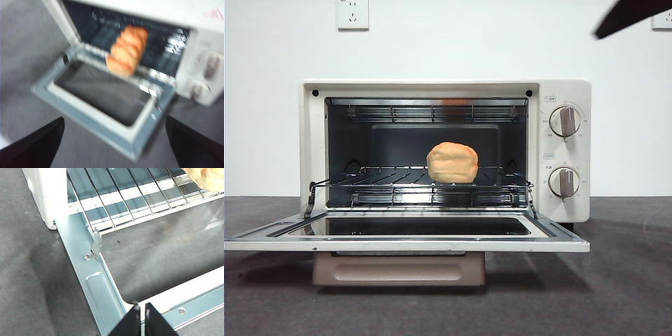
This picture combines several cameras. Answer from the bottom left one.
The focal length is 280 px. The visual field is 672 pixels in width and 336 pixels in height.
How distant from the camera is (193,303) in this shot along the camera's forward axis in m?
0.284

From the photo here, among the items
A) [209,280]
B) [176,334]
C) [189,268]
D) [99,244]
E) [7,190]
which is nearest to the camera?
[176,334]

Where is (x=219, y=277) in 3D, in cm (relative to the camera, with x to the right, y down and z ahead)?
(12.2, 2.9, 30.5)

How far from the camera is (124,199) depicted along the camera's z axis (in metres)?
0.338

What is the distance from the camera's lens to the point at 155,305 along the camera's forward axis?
28.2 cm

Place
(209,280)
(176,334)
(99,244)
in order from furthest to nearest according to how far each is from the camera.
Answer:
(209,280)
(99,244)
(176,334)

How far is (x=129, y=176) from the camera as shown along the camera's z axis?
14.79 inches

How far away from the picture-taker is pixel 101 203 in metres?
0.322

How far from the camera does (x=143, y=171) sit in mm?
386

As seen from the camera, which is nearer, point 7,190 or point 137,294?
point 137,294

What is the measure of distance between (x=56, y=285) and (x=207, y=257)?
0.196 m

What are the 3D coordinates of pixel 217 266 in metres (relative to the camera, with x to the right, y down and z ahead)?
(0.140, 0.020, 0.357)

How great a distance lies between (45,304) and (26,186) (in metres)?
0.165

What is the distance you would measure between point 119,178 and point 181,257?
0.447ft

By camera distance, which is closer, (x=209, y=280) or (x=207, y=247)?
(x=209, y=280)

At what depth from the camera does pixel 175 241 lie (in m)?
0.368

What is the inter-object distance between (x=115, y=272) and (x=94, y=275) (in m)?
0.056

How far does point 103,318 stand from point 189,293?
0.096m

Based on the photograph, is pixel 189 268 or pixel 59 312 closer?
pixel 59 312

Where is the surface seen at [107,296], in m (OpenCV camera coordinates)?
(-0.004, 0.045, 0.279)

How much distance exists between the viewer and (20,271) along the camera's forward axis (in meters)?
0.325

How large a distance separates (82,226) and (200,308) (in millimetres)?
157

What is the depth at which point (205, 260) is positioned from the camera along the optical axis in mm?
360
